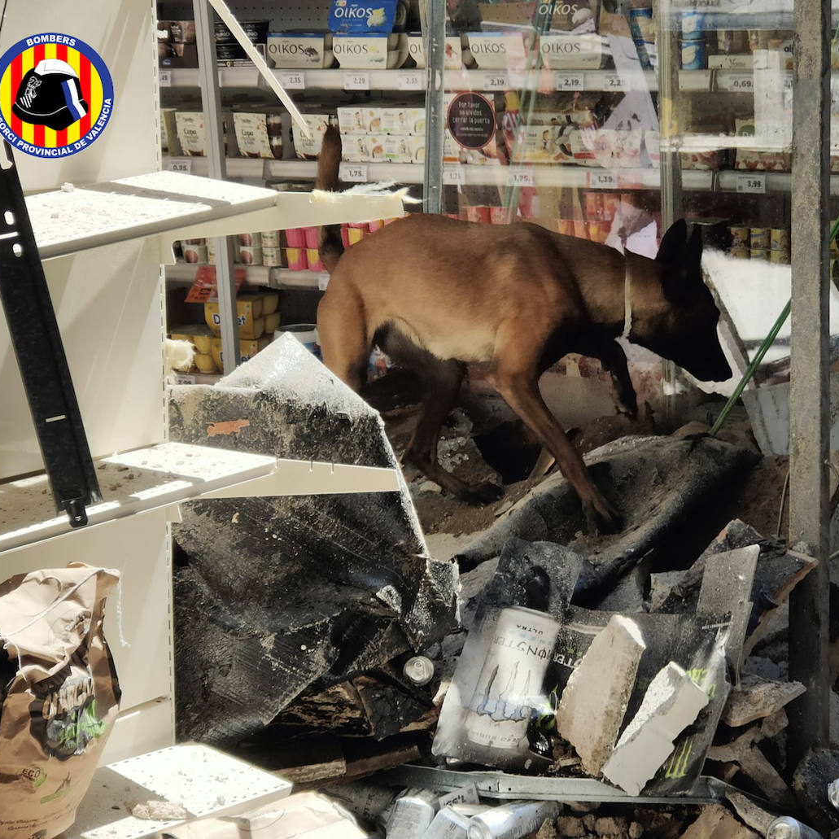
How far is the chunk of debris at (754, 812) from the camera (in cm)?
224.6
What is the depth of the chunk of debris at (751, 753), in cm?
235.9
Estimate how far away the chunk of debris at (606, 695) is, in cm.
232.4
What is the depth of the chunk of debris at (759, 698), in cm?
231.8
